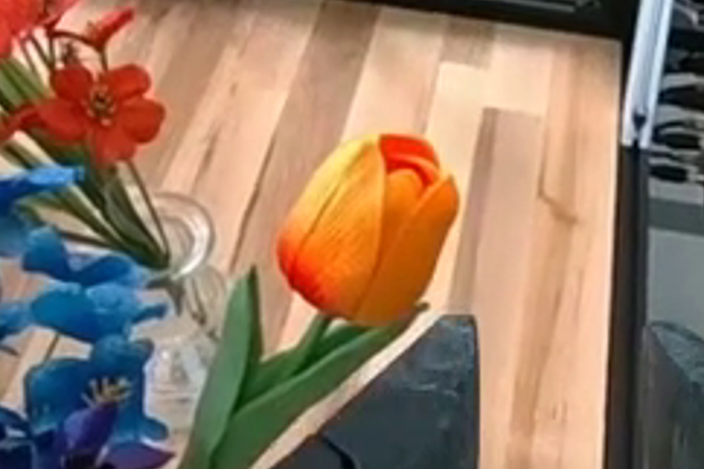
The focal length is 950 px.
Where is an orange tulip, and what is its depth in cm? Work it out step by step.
Location: (379, 202)
Edge pixels: (321, 311), (423, 141)
Apparent span = √((423 - 321)² + (311 - 141)²) = 198 px
True span ≈ 4.2 cm
Distance from the camera = focal length × true span / apparent span = 950 × 4.2 / 198 = 20.2 cm
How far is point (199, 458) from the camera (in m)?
0.233
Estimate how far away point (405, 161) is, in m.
0.199
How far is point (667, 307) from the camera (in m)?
1.695
